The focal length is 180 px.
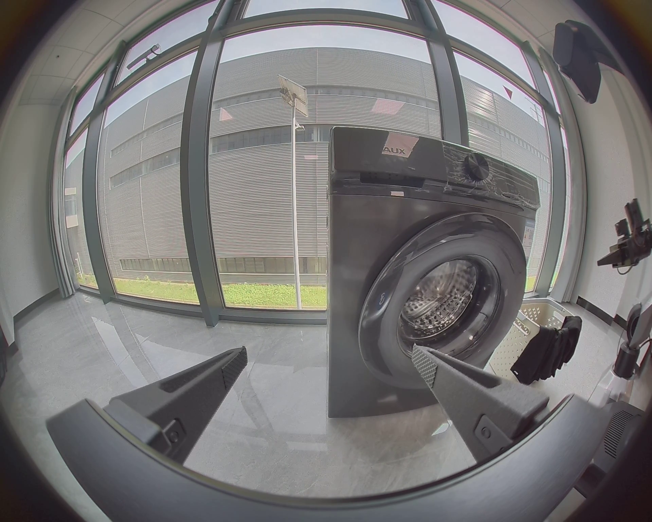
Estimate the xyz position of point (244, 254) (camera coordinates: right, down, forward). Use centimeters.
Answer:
(-49.0, -3.4, 100.5)

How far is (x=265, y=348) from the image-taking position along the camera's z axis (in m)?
0.846

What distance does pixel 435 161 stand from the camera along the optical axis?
0.859 ft

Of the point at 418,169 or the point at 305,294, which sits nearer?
the point at 418,169

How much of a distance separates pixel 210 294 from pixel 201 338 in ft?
0.891

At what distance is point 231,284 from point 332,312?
95.0cm

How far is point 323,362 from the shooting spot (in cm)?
76.7

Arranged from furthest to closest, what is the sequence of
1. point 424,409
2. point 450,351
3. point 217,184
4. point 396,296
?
point 217,184 → point 424,409 → point 450,351 → point 396,296

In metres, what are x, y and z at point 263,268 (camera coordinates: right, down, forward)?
(-0.375, 0.050, 1.031)

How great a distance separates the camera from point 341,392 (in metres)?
0.434

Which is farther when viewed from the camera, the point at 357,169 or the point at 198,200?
the point at 198,200

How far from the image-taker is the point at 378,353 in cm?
34.6

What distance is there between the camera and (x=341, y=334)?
0.368 m

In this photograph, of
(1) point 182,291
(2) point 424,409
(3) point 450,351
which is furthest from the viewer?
(1) point 182,291

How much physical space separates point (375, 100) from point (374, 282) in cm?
104.0

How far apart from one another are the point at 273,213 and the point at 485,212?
91.7 centimetres

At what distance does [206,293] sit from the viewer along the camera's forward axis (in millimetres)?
923

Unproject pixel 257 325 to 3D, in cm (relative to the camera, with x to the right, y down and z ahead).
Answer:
(-43.2, 41.0, 103.9)

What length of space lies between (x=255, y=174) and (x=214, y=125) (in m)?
0.439

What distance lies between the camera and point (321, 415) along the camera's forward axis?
0.510m

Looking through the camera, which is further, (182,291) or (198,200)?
(182,291)

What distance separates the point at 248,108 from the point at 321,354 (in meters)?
1.396

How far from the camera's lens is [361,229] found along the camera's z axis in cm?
30.4
